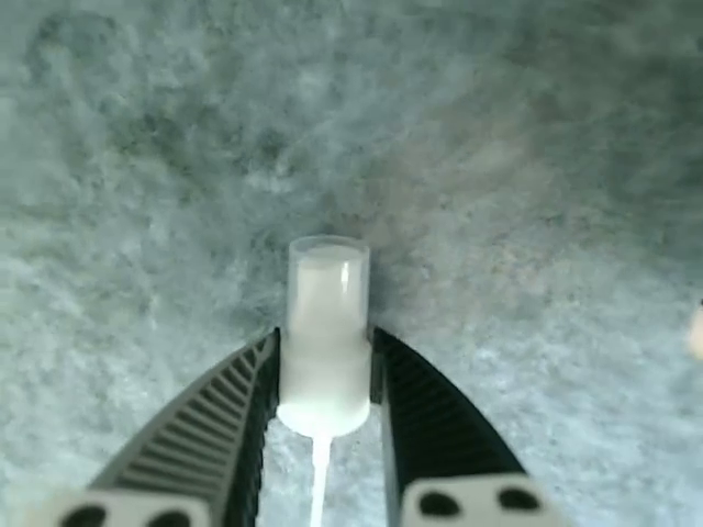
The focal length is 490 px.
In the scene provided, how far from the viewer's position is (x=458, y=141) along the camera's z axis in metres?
0.11

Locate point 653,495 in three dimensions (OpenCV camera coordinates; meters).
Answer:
(0.094, 0.071, 0.152)

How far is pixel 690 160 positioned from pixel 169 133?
12.1 cm

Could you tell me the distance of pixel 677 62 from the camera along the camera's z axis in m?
0.11

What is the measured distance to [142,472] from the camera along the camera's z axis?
0.257 ft

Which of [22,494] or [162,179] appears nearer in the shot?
[162,179]

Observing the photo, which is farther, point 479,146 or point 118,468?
point 479,146

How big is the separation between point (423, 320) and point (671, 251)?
6.3 cm

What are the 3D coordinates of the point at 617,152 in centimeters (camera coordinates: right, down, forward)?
(6.1, -2.6, 11.3)

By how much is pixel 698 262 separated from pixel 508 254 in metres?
0.05

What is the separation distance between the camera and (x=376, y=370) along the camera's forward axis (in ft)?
0.39

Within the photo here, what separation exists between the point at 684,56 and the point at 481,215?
0.05m

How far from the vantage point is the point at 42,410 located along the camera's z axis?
15.0 centimetres

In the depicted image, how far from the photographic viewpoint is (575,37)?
0.344 ft

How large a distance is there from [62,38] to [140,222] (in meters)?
0.04

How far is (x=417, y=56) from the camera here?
108 millimetres

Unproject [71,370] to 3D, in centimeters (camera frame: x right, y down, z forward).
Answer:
(-8.0, 3.0, 14.4)

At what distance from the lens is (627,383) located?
0.448 feet

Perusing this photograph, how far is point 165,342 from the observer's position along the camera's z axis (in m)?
0.14

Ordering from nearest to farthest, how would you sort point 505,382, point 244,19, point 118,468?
point 118,468 < point 244,19 < point 505,382

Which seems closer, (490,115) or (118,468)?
(118,468)

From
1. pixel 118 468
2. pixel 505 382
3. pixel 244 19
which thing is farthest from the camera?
pixel 505 382

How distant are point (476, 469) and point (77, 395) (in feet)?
0.40
